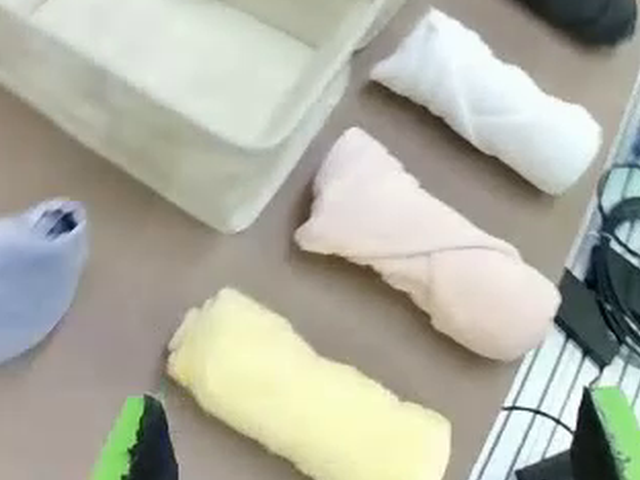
what depth is the spot at x=407, y=122 at
A) 5.7 inches B) 27.4 inches C) 12.5 inches D) 2.6 inches
Answer: B) 27.4 inches
Would you say the spot at x=433, y=62 or the spot at x=241, y=384 is farther from the camera?
A) the spot at x=241, y=384 B) the spot at x=433, y=62
Answer: B) the spot at x=433, y=62
How far is the spot at x=481, y=261 from where the picture was taken?
A) 22.8 inches B) 6.5 inches C) 12.2 inches
Answer: A) 22.8 inches
Say the depth of the spot at x=630, y=230.
A) 36.1 inches B) 137.8 inches C) 70.6 inches
Answer: A) 36.1 inches
How far does the spot at x=288, y=169 lie from the point of view of this shot?
A) 46.6 inches B) 87.4 inches C) 24.9 inches D) 13.3 inches
Answer: C) 24.9 inches
What's the camera's distance to the spot at x=216, y=111?
A) 10.5 inches B) 16.2 inches C) 24.9 inches D) 38.5 inches
Answer: C) 24.9 inches
